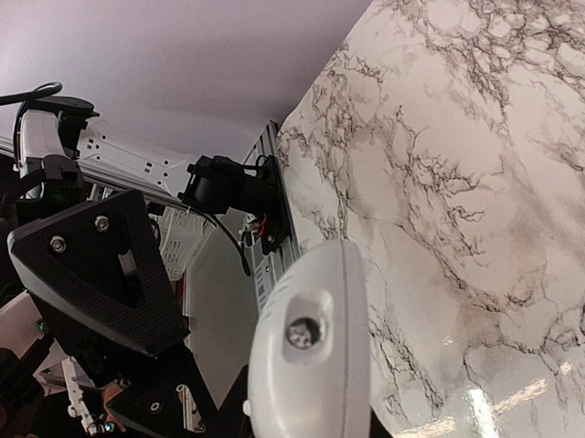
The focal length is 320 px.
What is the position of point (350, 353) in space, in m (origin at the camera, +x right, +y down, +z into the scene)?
(0.015, 0.032, 0.068)

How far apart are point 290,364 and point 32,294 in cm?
11.9

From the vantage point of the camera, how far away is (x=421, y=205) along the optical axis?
27.1cm

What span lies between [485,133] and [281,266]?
329 millimetres

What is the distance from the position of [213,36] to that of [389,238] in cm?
48.0

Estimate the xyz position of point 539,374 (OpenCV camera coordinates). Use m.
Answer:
(0.163, 0.101, 0.138)

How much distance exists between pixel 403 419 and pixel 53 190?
0.343 metres

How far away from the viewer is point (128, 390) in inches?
5.88

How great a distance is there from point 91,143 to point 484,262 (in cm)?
50.3

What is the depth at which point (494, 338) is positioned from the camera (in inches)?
6.91

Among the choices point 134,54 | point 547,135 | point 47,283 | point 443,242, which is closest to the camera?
point 47,283

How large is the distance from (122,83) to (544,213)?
0.695m

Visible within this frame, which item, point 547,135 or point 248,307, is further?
point 248,307

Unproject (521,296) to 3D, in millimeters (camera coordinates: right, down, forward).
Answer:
(161, 54, 168)

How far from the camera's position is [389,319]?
0.266 m

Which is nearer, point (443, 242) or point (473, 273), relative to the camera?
point (473, 273)

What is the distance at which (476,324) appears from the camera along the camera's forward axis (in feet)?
0.631

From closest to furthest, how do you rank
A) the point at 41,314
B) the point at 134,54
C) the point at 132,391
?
the point at 41,314 < the point at 132,391 < the point at 134,54

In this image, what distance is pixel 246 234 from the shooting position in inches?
23.65

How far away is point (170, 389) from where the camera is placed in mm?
155

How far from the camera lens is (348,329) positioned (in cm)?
7.0

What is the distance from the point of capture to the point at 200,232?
87.9 cm

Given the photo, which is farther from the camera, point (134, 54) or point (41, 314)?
point (134, 54)
